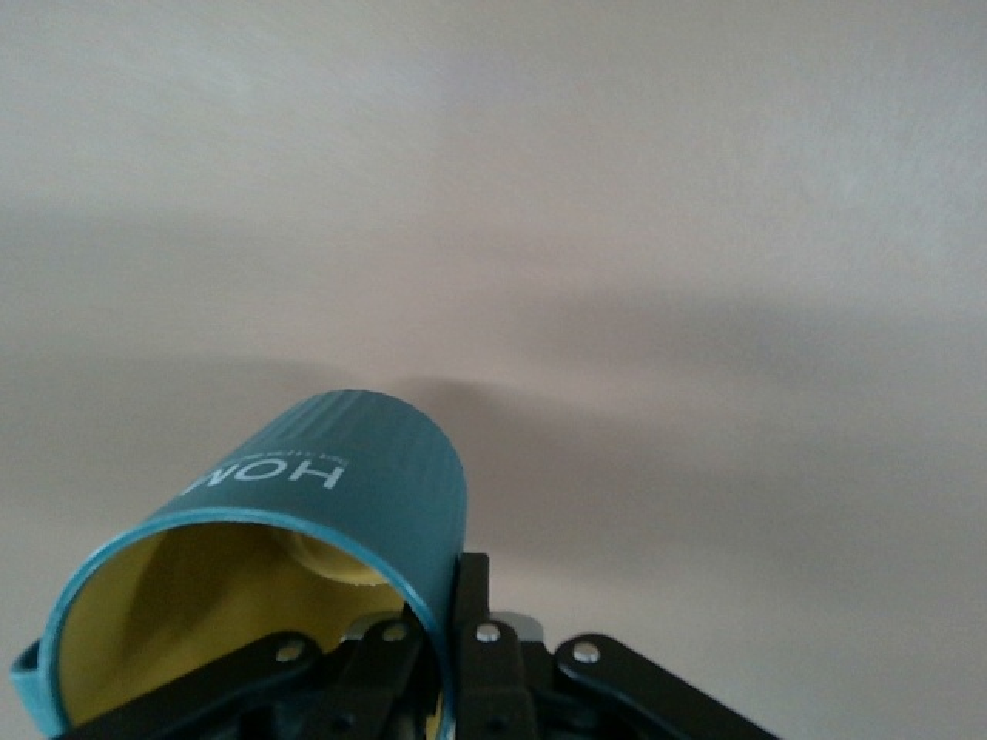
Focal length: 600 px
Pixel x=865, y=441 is 0.0 centimetres above the table.
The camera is 25.4 centimetres above the table.
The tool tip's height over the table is 11.3 centimetres.
